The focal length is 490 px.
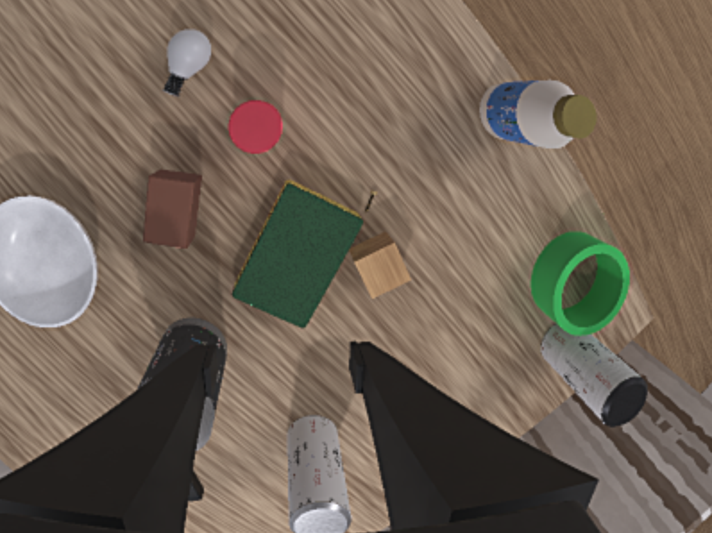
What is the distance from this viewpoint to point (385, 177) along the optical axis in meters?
0.425

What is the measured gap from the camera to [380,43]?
0.386 metres

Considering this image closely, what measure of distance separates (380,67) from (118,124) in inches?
9.14

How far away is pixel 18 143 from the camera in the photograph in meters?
0.362

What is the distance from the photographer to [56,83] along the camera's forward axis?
0.351m

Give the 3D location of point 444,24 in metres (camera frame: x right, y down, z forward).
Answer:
(0.083, -0.209, 0.388)

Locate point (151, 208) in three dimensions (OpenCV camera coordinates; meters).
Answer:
(-0.162, -0.045, 0.361)

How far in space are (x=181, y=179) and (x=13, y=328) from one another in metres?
0.262

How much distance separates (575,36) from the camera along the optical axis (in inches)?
39.61

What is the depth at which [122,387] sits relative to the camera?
0.455 m

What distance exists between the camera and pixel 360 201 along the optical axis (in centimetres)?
42.8

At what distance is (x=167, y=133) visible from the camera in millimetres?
384
